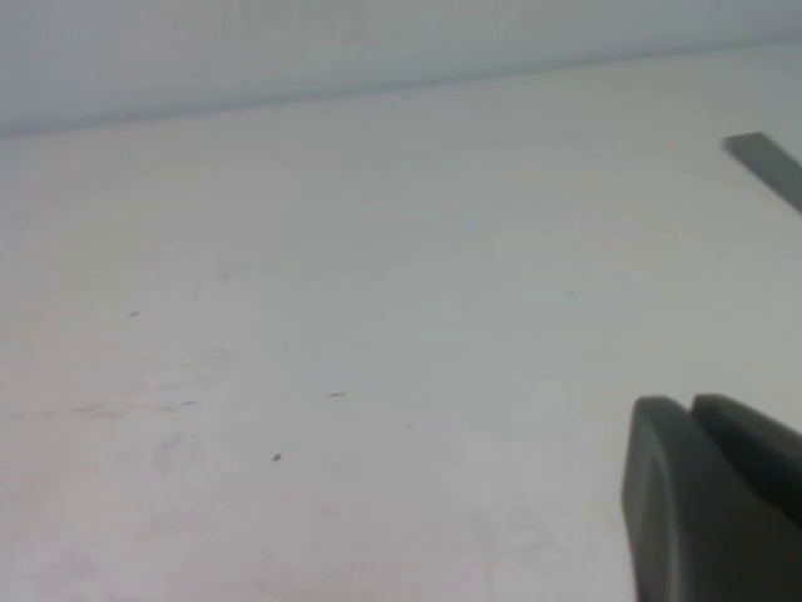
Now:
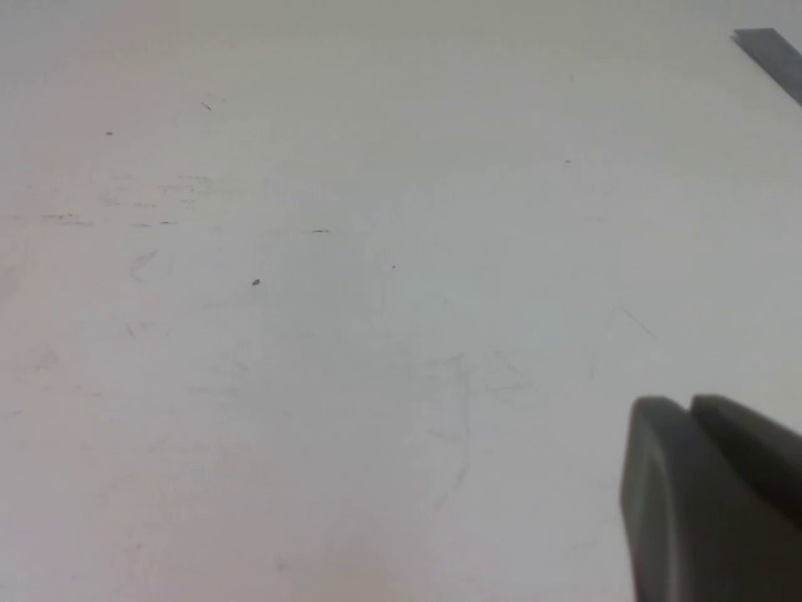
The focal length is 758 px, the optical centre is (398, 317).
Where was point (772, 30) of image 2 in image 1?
[762, 134]
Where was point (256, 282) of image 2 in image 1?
[277, 457]
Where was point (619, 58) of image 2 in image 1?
[612, 181]
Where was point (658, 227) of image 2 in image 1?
[669, 355]
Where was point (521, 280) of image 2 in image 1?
[538, 427]
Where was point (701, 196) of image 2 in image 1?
[708, 317]
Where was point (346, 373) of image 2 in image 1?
[371, 549]
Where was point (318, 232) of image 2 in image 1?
[335, 396]
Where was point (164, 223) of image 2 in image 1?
[187, 404]
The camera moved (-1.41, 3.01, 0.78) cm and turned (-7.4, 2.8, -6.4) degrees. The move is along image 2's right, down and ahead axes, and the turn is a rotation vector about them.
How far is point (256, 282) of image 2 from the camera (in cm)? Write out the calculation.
Match in image 1: (277, 457)
Lens distortion: small
Without the rotation = (277, 457) rotated by (7.4, -2.8, 6.4) degrees = (231, 342)
Parallax in y = 342 − 282 = 60 px
Pixels from centre = 342 − 317 = 25 px
Depth = (focal length × move down − pixels from centre × move ahead) / parallax = (758 × 3.01 − 25 × 0.78) / 60 = (2281.58 − 19.5) / 60 = 2262.08 / 60 = 37.7 cm
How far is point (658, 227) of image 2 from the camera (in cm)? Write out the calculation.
Match in image 1: (669, 355)
Lens distortion: small
Without the rotation = (669, 355) rotated by (7.4, -2.8, 6.4) degrees = (627, 285)
Parallax in y = 285 − 227 = 58 px
Pixels from centre = 285 − 317 = -32 px
Depth = (focal length × move down − pixels from centre × move ahead) / parallax = (758 × 3.01 − (-32) × 0.78) / 58 = (2281.58 − (-24.96)) / 58 = 2306.54 / 58 = 39.8 cm
